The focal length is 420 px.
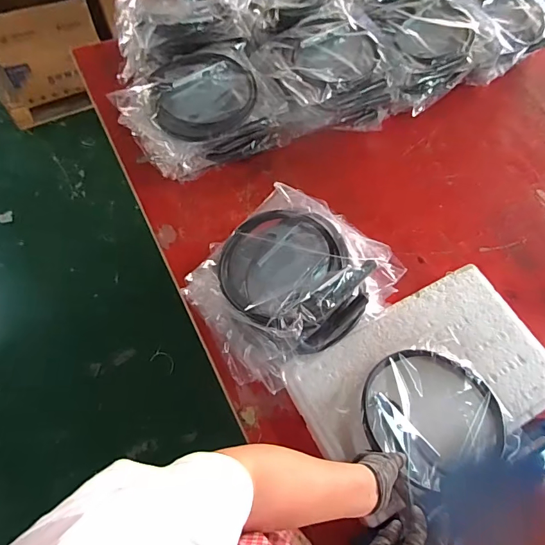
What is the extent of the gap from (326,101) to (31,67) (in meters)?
1.338

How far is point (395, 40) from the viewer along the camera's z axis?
3.259ft

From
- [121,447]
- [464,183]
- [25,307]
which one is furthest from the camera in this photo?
[25,307]

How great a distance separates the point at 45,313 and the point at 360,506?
4.686 ft

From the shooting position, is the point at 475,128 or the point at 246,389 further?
the point at 475,128

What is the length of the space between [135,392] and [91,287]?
42.7 centimetres

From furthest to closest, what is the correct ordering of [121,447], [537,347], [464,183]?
[121,447] → [464,183] → [537,347]

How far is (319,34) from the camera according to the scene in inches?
39.32

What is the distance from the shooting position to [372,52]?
0.970 metres

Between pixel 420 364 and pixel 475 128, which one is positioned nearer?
pixel 420 364

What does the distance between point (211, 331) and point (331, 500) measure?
38.7 cm

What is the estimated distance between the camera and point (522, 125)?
1002mm

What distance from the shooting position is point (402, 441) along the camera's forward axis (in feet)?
1.912

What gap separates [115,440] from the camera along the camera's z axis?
4.518 ft

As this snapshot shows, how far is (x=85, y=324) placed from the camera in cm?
152.4

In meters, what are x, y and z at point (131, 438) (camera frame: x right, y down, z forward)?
(-0.456, 0.549, 1.376)

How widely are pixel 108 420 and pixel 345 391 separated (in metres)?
1.047

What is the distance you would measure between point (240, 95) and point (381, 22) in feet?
1.329

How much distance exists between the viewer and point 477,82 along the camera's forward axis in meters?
1.084

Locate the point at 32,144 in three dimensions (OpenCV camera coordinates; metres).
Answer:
(-0.988, -0.524, 1.892)

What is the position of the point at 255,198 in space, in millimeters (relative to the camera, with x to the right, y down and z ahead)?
(-33, -156, 926)

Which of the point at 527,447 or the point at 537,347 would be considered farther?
the point at 537,347

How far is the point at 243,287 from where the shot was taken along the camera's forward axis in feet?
2.377
